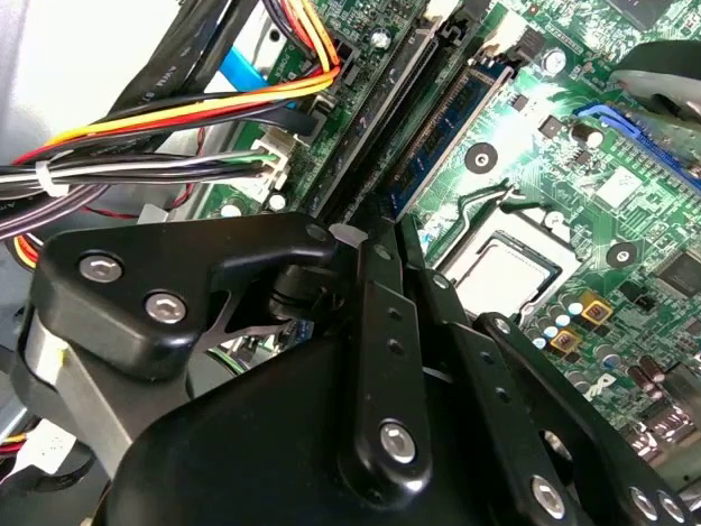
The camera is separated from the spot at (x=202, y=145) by 16.1 centimeters.
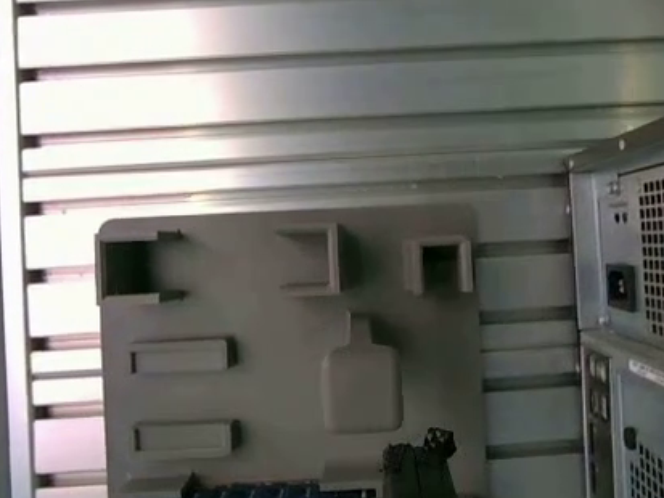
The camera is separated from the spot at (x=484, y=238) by 37.2 centimeters.
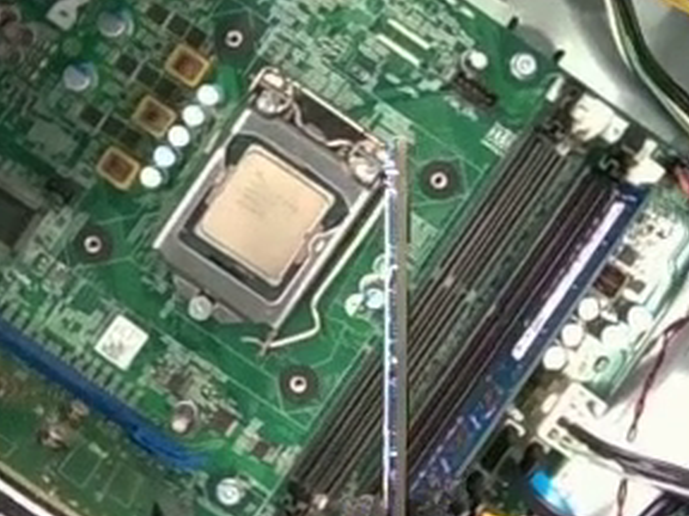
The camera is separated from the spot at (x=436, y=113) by 28.7 centimeters.
